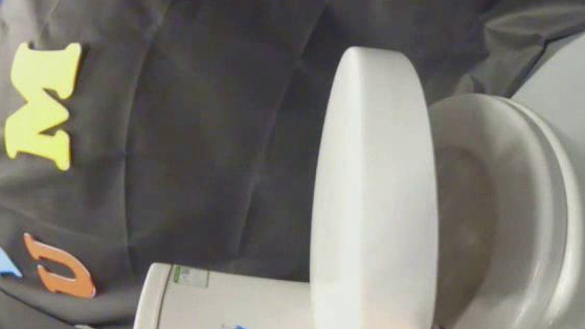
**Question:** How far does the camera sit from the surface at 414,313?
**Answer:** 11.3 cm, roughly.

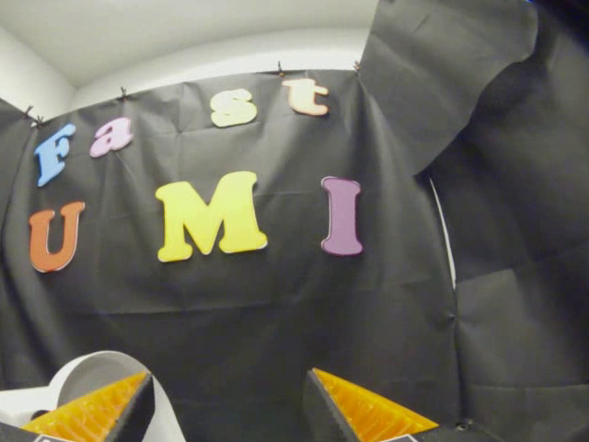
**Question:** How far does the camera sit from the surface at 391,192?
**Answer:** 102.9 cm, roughly.

